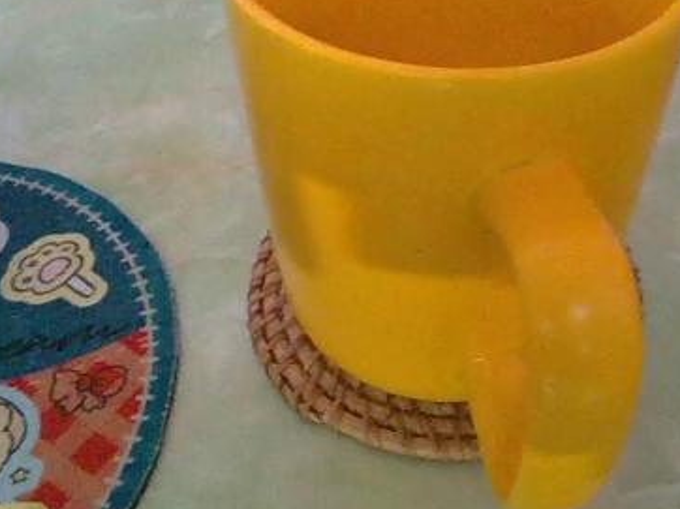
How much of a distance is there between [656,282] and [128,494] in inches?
5.79

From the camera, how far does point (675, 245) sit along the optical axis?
0.208 metres

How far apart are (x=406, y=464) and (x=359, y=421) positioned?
0.049 feet

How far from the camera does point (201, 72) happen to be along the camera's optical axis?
27.9 centimetres

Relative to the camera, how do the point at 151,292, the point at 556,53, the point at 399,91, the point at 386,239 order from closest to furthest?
the point at 399,91, the point at 386,239, the point at 556,53, the point at 151,292

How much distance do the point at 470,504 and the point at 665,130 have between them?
14.9cm

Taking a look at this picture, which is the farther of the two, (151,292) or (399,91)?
(151,292)

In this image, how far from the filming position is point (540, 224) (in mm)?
96

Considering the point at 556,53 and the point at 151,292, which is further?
the point at 151,292

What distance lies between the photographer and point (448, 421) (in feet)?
0.560

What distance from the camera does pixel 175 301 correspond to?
8.20 inches

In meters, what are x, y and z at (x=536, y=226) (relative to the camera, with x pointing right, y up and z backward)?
(0.026, 0.004, -0.096)

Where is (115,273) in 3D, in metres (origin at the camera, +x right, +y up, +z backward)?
(-0.063, -0.005, -0.214)

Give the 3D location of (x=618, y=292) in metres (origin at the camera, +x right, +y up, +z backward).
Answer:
(0.034, -0.005, -0.087)

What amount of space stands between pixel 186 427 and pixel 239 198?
79 millimetres

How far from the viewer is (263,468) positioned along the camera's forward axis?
0.570 ft

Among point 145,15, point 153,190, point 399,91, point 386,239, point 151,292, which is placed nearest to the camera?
point 399,91

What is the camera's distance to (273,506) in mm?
168

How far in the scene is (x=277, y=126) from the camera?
0.115 metres

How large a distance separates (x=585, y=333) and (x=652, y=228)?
143mm

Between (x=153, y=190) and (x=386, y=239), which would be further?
(x=153, y=190)

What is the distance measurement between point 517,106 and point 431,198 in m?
0.020

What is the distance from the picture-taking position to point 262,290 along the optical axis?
0.204m
